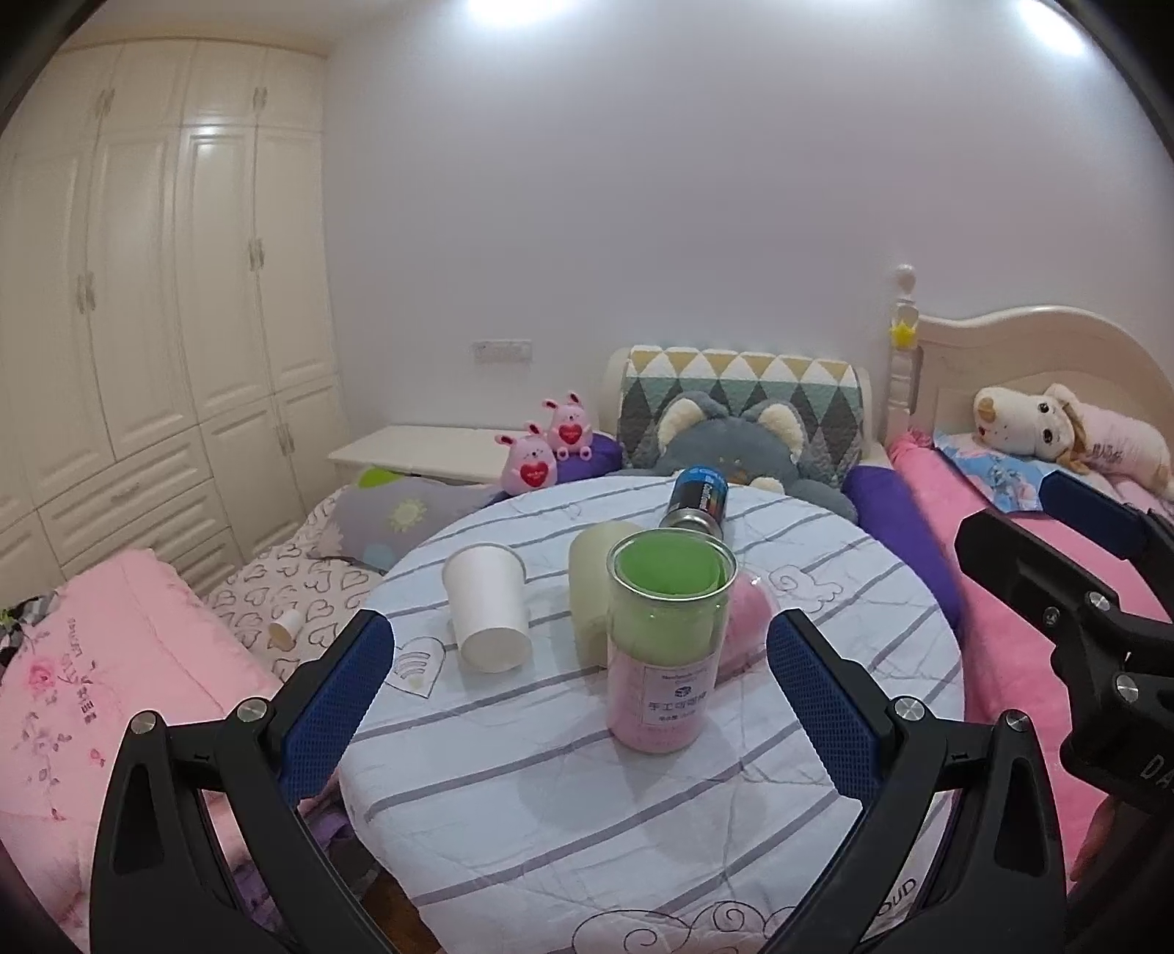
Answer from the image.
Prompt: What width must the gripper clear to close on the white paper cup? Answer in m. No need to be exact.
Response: A grasp on the white paper cup requires a jaw opening of about 0.06 m.

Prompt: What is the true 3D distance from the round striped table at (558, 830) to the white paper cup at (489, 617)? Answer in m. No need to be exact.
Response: As the crow flies, the round striped table to the white paper cup is 0.16 m.

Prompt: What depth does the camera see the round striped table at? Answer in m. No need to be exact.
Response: The round striped table sits 0.20 m from the camera.

